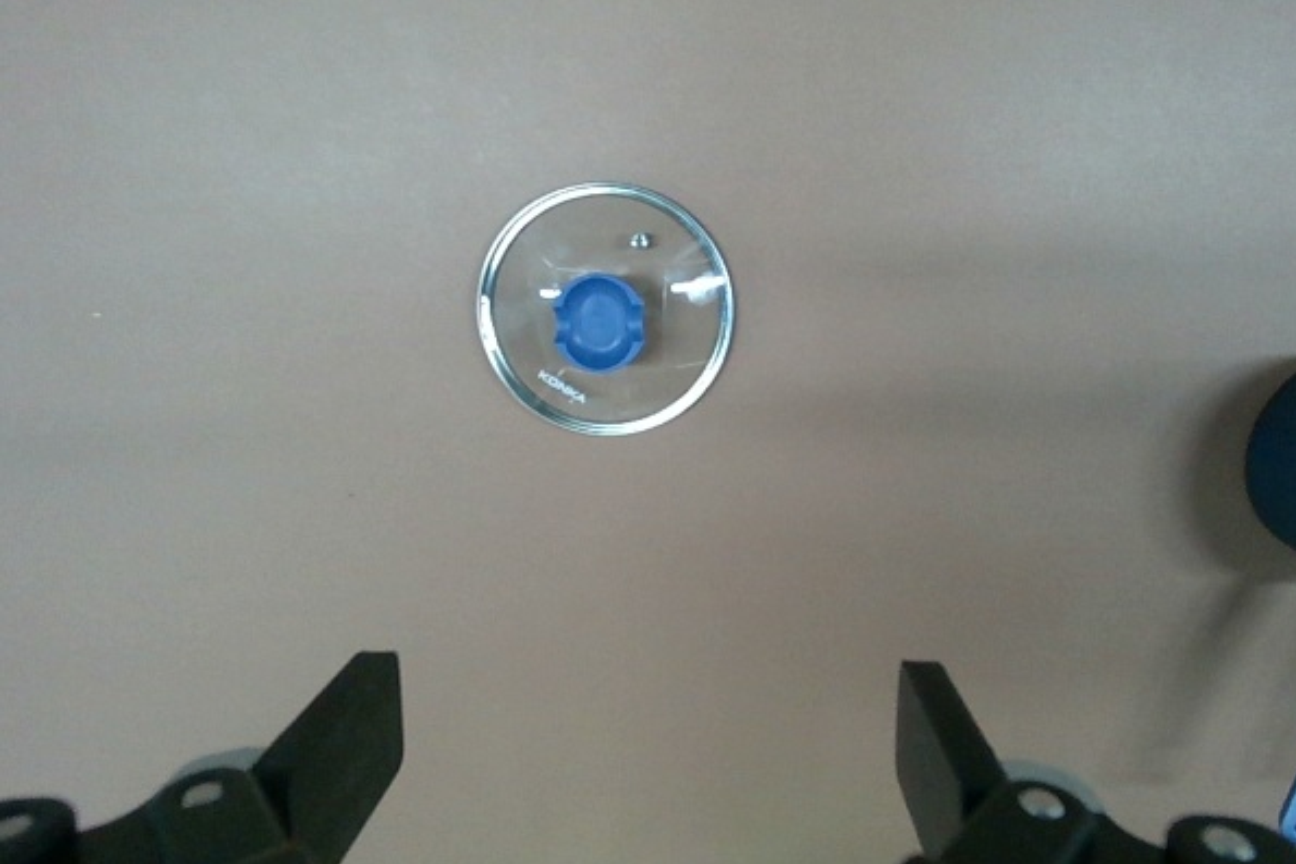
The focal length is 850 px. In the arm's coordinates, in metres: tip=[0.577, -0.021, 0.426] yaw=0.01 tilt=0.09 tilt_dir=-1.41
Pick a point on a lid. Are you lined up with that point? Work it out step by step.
Lid: pixel (606, 299)
Spot straight below the gripper: (680, 369)
Error right in the image ~ -0.042 m
Error up in the image ~ 0.054 m
Image right, in the arm's axes = (cos(yaw), sin(yaw)) = (cos(0.01), sin(0.01)) = (1.000, 0.010)
Image up, in the arm's axes = (-sin(yaw), cos(yaw)) = (-0.010, 1.000)
Move = error right * image right + error up * image up = -0.042 * (1.000, 0.010) + 0.054 * (-0.010, 1.000) = (-0.043, 0.054) m
Target = tip + move = (0.577, -0.021) + (-0.043, 0.054) = (0.534, 0.033) m
Distance to move = sqrt((-0.043)**2 + 0.054**2) = 0.069 m
Lined up (within 0.02 m)? 0.069 >= 0.02, so no
